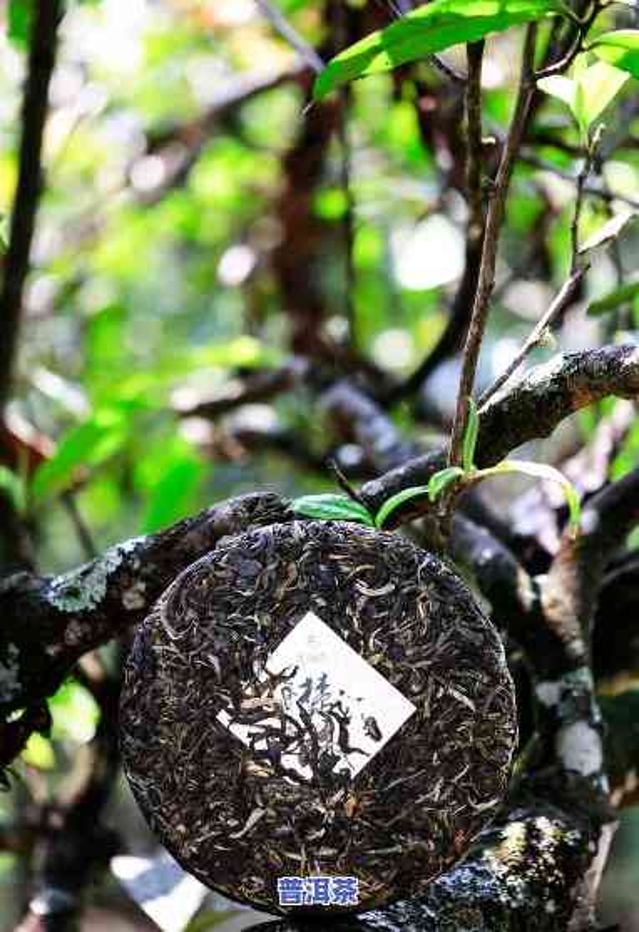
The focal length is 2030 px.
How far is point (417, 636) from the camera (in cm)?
103.0
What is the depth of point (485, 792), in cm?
102.4
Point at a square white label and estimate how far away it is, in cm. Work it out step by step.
Pixel: (318, 705)
Opposite edges: (218, 715), (412, 705)
Apparent size = sqrt((412 - 218)^2 + (715 - 705)^2) = 194 px
Real size: about 9.7 cm
Depth = focal length * real size / apparent size = 2030 * 9.7 / 194 = 101.5 cm
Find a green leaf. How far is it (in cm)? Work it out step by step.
Pixel: (541, 474)
Opposite edges: (482, 469), (579, 502)
Apparent size = sqrt((579 - 482)^2 + (502 - 469)^2) = 102 px
Real size: about 5.3 cm
Depth = focal length * real size / apparent size = 2030 * 5.3 / 102 = 105.5 cm
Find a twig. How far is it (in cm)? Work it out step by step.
Pixel: (492, 245)
Opposite edges: (452, 462), (532, 24)
Apparent size = sqrt((532 - 452)^2 + (462 - 24)^2) = 445 px
Real size: about 22.4 cm
Depth = focal length * real size / apparent size = 2030 * 22.4 / 445 = 102.2 cm
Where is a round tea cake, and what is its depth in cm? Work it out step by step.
Pixel: (318, 718)
Opposite edges: (127, 678), (509, 758)
Apparent size = sqrt((509 - 127)^2 + (758 - 678)^2) = 390 px
Real size: about 19.7 cm
Depth = focal length * real size / apparent size = 2030 * 19.7 / 390 = 102.5 cm
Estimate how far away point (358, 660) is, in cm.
102.3
